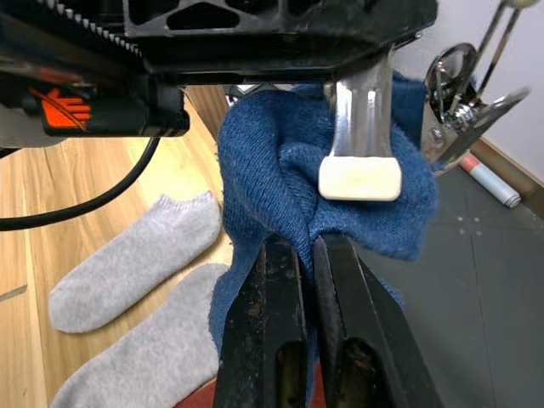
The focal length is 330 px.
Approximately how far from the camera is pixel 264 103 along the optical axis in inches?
3.95

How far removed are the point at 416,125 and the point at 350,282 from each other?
0.064 m

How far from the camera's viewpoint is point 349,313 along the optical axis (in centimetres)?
6.3

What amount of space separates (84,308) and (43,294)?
6.7 centimetres

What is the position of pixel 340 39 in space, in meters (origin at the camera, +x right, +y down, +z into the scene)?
(0.015, -0.035, 0.071)

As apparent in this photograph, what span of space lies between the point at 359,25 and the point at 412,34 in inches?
0.66

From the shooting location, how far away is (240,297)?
0.071m

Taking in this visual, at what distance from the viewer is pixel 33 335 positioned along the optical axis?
30.6cm

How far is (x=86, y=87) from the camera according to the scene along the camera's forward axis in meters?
0.074

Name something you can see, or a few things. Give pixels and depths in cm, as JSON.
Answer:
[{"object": "blue sock", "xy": [280, 178], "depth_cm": 9.4}]

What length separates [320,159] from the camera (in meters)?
0.098

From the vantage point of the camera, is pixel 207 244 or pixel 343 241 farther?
pixel 207 244

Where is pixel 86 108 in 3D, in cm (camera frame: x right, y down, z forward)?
(-4.3, -2.2, 7.7)

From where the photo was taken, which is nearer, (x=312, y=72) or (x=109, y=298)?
(x=312, y=72)

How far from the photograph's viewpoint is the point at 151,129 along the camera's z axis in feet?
0.276

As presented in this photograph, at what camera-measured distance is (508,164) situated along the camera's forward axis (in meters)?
0.973

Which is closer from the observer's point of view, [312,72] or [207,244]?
[312,72]

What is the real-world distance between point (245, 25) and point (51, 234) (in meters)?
0.389
